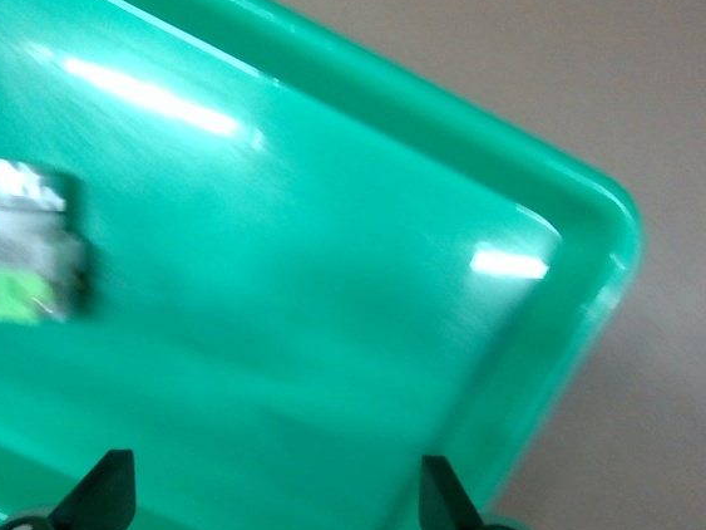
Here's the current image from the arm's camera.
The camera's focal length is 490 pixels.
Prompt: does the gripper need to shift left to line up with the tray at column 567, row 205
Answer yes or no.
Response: No

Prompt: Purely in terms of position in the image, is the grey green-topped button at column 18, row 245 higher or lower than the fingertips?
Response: Higher

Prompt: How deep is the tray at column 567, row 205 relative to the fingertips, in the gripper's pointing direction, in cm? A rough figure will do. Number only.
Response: 4

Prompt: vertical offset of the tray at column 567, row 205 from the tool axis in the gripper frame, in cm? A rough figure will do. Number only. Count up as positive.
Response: 10

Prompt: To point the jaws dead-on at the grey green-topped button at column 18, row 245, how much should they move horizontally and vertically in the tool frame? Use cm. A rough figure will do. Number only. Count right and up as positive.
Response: [-10, 8]

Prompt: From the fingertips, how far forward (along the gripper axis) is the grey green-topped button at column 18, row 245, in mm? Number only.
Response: 32

